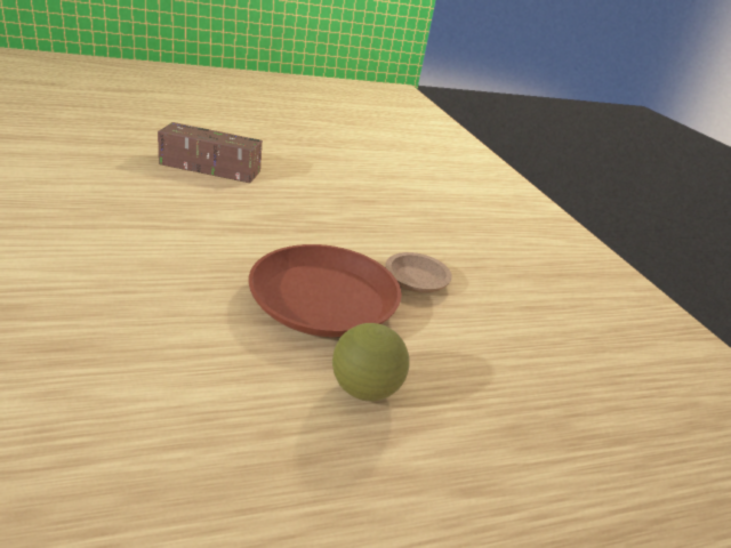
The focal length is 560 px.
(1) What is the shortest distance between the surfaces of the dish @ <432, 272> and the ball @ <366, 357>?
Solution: approximately 9 centimetres
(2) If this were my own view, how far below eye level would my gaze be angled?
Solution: approximately 32 degrees
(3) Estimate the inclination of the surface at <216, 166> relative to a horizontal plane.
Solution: approximately 90 degrees
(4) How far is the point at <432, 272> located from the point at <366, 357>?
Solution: approximately 17 centimetres
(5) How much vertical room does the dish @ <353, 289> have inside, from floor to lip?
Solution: approximately 1 centimetre
